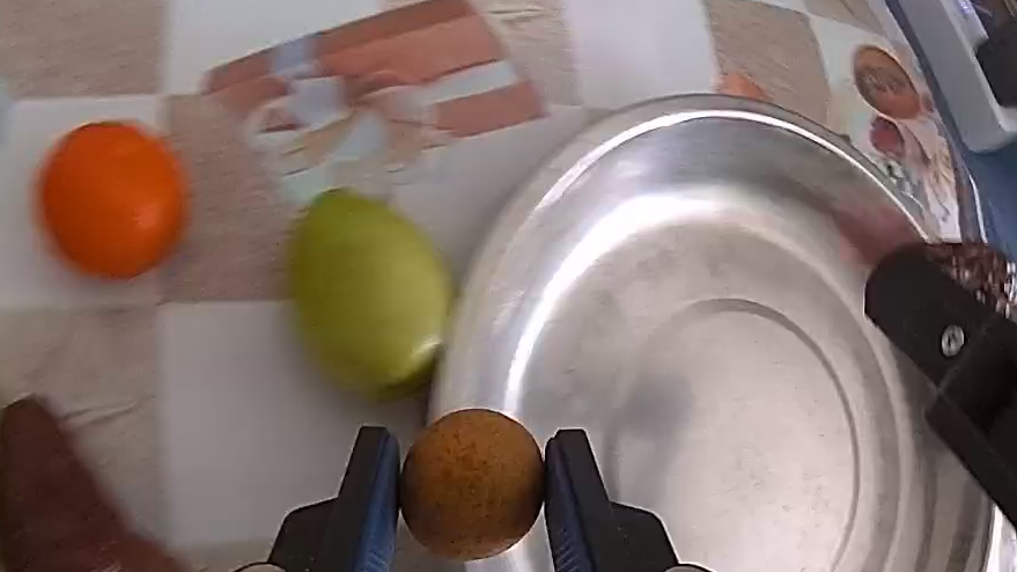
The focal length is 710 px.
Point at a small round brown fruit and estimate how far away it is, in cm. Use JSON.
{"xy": [473, 500], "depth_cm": 11.0}
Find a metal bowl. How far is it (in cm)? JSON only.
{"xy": [738, 372], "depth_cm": 22.3}
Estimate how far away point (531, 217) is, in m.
0.176
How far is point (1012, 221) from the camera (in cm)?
31.8
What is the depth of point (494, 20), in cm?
22.6
